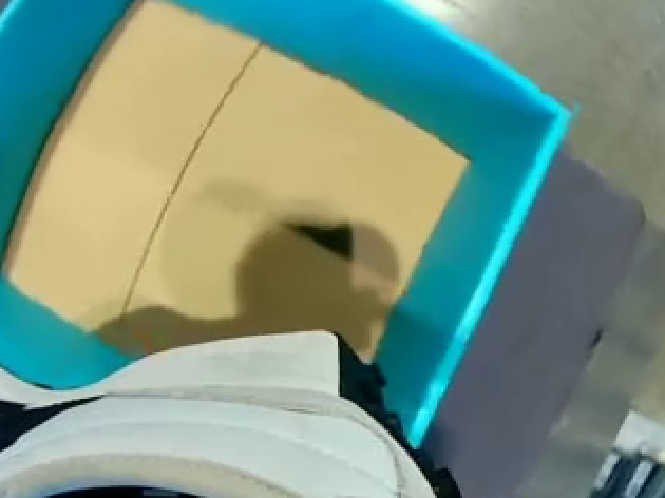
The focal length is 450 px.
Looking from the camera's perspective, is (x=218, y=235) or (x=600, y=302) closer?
(x=218, y=235)

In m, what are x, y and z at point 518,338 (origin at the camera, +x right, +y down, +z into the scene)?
(0.173, 0.082, 0.384)

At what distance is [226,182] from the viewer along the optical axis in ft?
1.17

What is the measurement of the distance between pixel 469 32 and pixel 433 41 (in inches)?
46.02

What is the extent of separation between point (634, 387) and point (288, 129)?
1.494ft

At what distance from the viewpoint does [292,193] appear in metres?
0.36

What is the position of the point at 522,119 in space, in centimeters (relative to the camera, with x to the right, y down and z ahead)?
(11.9, -9.1, 26.8)

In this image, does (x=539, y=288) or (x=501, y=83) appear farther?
(x=539, y=288)

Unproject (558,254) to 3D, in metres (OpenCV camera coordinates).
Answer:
(0.214, -0.001, 0.387)

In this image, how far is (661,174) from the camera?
1.28 m

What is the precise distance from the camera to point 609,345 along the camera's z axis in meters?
0.40

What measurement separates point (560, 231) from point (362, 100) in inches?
8.76

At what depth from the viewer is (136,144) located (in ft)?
1.14

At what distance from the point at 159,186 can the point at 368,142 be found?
0.18m

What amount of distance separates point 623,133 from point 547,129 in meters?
1.37

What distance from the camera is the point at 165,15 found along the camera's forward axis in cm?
34.6

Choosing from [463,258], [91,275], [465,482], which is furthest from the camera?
[465,482]

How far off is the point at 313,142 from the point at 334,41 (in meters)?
0.09

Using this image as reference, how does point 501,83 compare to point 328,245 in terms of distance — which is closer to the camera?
point 501,83

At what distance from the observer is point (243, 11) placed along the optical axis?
31.1cm

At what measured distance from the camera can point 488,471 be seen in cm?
38.0

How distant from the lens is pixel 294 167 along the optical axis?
36.1 centimetres

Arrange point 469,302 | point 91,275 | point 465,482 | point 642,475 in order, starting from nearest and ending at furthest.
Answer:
point 469,302
point 91,275
point 465,482
point 642,475
